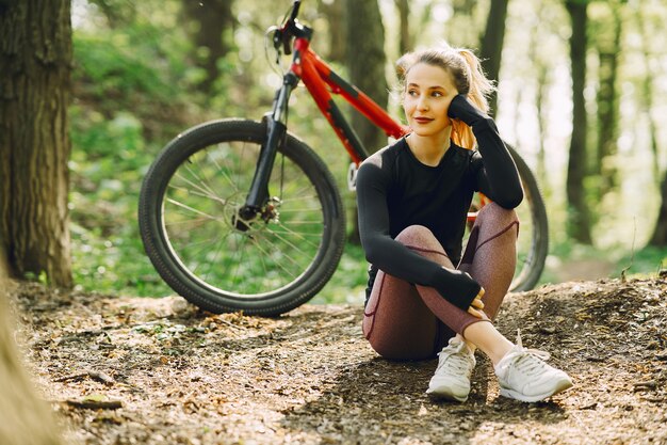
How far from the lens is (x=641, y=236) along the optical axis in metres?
24.1

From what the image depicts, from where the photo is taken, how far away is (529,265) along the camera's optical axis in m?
3.79

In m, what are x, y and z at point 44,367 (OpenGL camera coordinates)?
(-1.01, -0.51, -2.25)

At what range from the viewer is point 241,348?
2639mm

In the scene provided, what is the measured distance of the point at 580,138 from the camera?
1254cm

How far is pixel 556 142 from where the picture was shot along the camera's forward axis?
27.3 m

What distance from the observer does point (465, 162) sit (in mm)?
2473

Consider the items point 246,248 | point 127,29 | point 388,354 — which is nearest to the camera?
point 388,354

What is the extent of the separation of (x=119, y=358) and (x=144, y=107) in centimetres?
772

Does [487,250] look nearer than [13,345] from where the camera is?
No

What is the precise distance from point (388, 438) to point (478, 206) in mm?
2070

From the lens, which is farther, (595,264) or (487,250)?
(595,264)

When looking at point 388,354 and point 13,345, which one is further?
point 388,354

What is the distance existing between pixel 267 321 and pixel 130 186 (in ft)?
13.6

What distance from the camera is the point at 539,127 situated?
23.0m

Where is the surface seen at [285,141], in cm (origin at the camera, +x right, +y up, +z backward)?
(-24, 40, -319)

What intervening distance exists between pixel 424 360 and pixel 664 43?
20235 mm

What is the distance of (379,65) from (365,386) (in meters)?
3.99

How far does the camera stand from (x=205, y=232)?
20.0ft

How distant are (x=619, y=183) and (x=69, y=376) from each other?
20.3m

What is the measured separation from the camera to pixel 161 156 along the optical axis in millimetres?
3012

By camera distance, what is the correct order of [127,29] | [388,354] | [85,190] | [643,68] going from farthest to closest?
[643,68]
[127,29]
[85,190]
[388,354]

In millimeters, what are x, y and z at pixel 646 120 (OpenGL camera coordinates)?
(11254, 3681, -23078)
